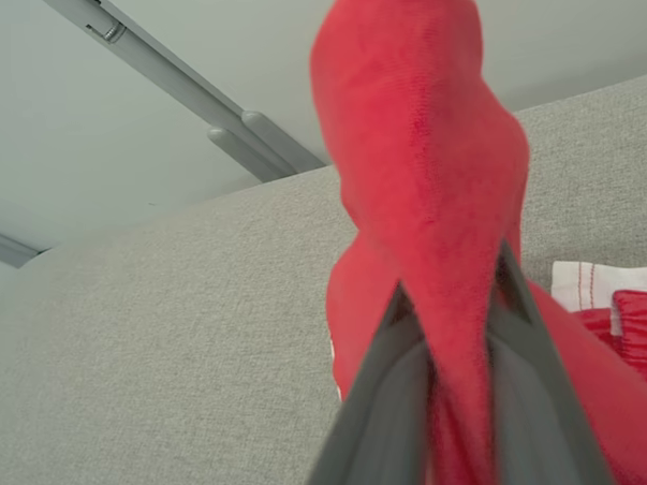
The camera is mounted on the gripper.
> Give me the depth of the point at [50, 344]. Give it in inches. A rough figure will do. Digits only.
18
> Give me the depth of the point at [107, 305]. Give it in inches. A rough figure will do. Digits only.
17
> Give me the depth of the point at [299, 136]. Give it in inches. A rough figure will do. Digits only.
31
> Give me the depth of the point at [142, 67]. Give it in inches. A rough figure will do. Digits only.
30
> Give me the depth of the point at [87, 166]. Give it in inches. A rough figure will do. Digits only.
41
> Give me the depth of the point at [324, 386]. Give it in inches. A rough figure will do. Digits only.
10
